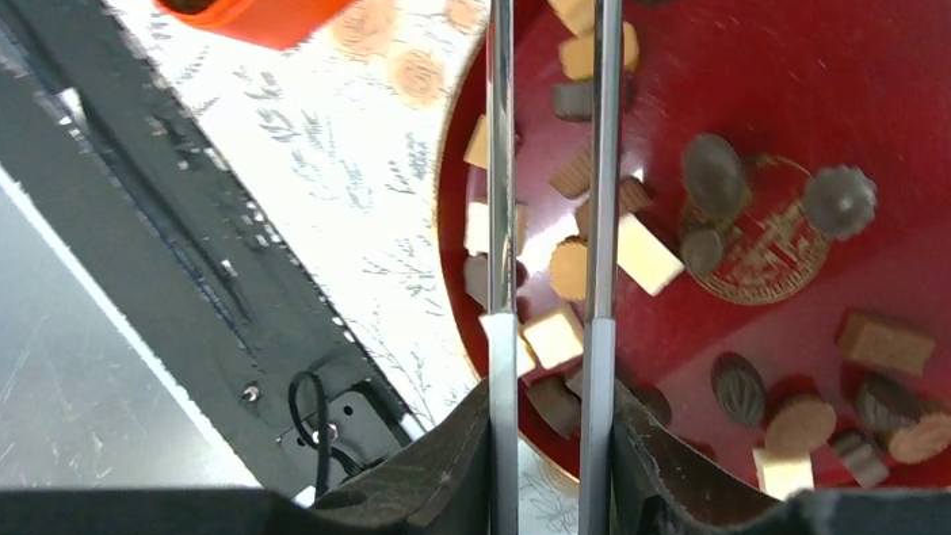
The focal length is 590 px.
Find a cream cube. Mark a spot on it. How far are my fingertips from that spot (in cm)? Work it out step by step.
Where the fingertips would meet: pixel (552, 393), depth ≈ 14.9 cm
Cream cube: pixel (552, 333), depth ≈ 29.2 cm
Forward = object depth − fingertip depth = 29.2 − 14.9 = 14.3 cm
Right of the fingertips ≈ -0.1 cm
Down from the fingertips ≈ -1.2 cm
Distance = √(forward² + right² + down²) = √(14.3² + (-0.1)² + (-1.2)²) = 14.4 cm
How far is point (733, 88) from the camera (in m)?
0.261
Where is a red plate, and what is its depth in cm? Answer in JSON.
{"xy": [939, 87], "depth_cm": 24.9}
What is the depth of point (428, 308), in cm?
32.0
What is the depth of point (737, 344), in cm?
29.3
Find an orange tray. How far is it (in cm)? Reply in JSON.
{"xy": [268, 16], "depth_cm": 25.6}
